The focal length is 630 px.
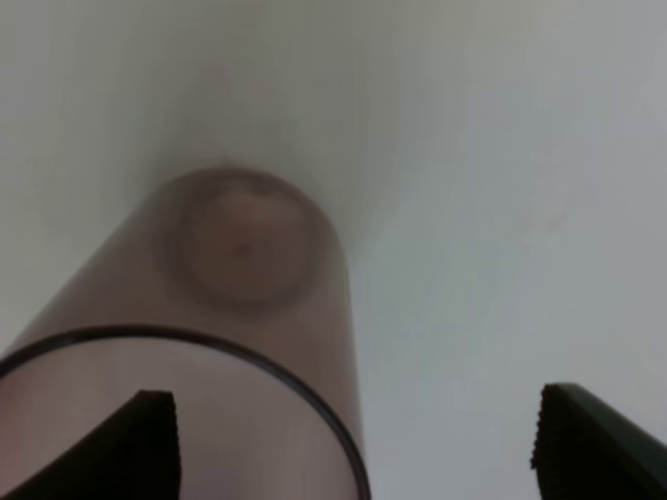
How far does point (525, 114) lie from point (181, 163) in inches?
3.89

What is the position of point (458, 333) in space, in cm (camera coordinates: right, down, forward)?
(4.0, 2.6, 21.0)

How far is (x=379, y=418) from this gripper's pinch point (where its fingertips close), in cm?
10.6

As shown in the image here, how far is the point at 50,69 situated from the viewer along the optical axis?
17.3 centimetres

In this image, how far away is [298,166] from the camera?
7.26 inches

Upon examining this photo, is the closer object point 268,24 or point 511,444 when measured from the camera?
point 268,24

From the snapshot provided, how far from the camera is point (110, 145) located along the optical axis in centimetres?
18.2

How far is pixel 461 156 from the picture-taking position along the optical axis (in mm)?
183

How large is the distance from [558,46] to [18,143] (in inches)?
5.99

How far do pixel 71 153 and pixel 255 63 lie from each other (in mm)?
60

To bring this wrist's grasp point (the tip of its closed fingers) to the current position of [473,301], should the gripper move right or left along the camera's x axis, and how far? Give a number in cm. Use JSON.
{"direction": "right", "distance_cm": 4.1}

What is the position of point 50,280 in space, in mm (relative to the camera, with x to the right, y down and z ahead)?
(-91, 8, 202)

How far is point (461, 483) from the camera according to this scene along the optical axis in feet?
0.79

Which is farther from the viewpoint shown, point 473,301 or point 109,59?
point 473,301

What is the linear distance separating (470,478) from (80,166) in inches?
6.85

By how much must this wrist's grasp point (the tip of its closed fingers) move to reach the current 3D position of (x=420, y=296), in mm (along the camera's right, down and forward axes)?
(23, -17, 80)

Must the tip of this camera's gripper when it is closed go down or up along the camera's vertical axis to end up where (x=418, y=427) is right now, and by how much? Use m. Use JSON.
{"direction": "down", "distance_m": 0.032}

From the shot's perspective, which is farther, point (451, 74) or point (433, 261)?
point (433, 261)

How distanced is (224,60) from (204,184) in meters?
0.04

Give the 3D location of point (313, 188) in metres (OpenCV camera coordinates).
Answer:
(-0.007, -0.020, 0.187)

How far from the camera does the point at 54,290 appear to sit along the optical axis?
203 mm

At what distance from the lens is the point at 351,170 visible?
185mm

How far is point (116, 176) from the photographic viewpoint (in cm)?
18.6

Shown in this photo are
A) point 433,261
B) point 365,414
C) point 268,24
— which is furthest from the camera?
point 365,414

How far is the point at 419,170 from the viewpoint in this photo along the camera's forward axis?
0.607ft

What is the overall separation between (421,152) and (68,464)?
12.6 cm

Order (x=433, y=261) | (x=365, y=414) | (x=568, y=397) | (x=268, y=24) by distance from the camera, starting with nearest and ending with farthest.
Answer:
(x=568, y=397)
(x=268, y=24)
(x=433, y=261)
(x=365, y=414)
